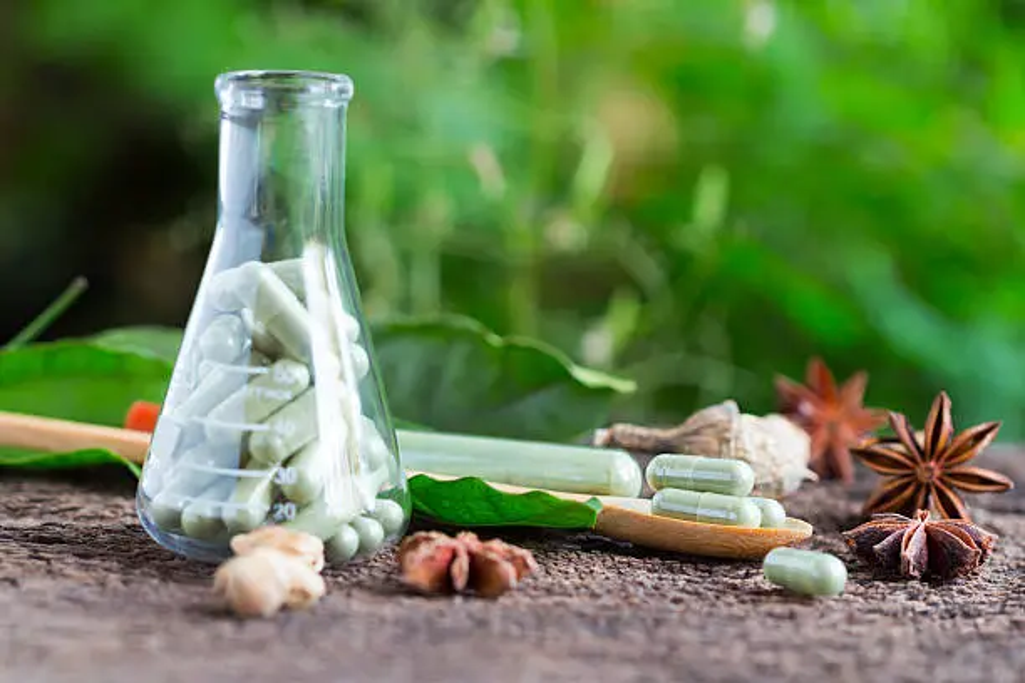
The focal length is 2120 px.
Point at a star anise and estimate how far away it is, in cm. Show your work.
Location: (930, 464)
Edge pixels: (861, 461), (1007, 477)
Size in pixels = √((1007 - 861)² + (477 - 461)²) = 147 px
Real size ≈ 3.1 cm
Distance from the camera = focal length × real size / size in pixels = 2120 × 3.1 / 147 = 44.7 cm
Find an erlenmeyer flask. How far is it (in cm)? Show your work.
Location: (275, 347)
Edge pixels: (272, 521), (285, 72)
Size in pixels = √((285 - 272)² + (521 - 72)²) = 449 px
Real size ≈ 8.0 cm
Distance from the camera = focal length × real size / size in pixels = 2120 × 8.0 / 449 = 37.8 cm
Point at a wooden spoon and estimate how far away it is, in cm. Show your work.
Location: (669, 528)
Edge pixels: (407, 474), (806, 538)
Size in pixels = √((806 - 407)² + (538 - 474)²) = 404 px
Real size ≈ 7.6 cm
Distance from the camera = focal length × real size / size in pixels = 2120 × 7.6 / 404 = 39.9 cm
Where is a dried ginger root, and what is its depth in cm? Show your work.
Location: (270, 573)
Edge pixels: (213, 590), (322, 558)
Size in pixels = √((322 - 213)² + (590 - 558)²) = 114 px
Real size ≈ 1.9 cm
Distance from the camera = focal length × real size / size in pixels = 2120 × 1.9 / 114 = 35.3 cm
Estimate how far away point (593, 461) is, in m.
0.420
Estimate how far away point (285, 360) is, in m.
0.376
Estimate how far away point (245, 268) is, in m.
0.379
